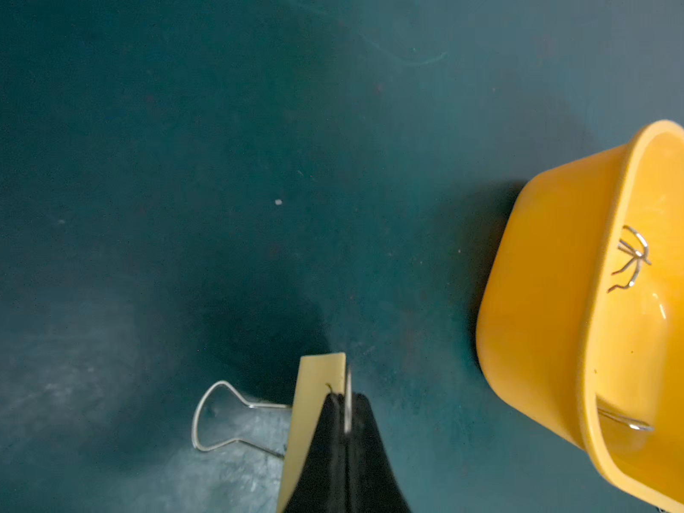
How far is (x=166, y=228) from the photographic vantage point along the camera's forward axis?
10.9 cm

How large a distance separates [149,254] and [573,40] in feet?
1.01

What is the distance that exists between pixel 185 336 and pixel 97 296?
1.22 inches

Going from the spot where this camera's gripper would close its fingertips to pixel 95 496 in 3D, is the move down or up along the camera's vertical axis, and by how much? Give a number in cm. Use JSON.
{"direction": "down", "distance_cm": 2.9}

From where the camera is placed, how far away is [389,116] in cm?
14.7

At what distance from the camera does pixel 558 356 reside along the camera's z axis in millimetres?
116

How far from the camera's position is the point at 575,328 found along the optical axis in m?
0.11

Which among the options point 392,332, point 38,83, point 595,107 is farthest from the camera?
point 595,107

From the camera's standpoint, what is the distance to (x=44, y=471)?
0.317 feet

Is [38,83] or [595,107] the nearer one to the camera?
[38,83]

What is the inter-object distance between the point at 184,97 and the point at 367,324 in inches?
4.69

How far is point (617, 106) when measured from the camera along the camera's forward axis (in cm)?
23.3

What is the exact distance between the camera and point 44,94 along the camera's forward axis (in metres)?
0.10

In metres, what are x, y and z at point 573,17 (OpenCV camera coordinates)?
(0.176, -0.170, 0.209)

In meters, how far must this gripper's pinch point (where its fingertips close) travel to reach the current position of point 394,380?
0.06

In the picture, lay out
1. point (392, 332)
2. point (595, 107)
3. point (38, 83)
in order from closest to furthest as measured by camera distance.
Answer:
point (38, 83) → point (392, 332) → point (595, 107)

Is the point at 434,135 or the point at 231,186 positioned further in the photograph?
the point at 434,135

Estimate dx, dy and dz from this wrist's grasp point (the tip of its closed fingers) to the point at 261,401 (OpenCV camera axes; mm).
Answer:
(-36, 9, 26)

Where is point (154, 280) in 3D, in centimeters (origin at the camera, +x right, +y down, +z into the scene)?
(-6.9, 0.8, 10.8)

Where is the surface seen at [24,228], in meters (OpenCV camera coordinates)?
(-0.102, -0.008, 0.094)

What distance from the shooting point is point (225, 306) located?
11.7cm

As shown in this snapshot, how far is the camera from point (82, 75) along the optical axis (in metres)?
0.10

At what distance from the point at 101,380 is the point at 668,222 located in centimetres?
31.8

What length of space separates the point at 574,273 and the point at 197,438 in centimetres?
16.5

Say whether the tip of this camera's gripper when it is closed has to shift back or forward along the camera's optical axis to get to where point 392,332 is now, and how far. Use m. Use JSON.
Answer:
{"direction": "forward", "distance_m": 0.051}

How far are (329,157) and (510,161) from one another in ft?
0.41
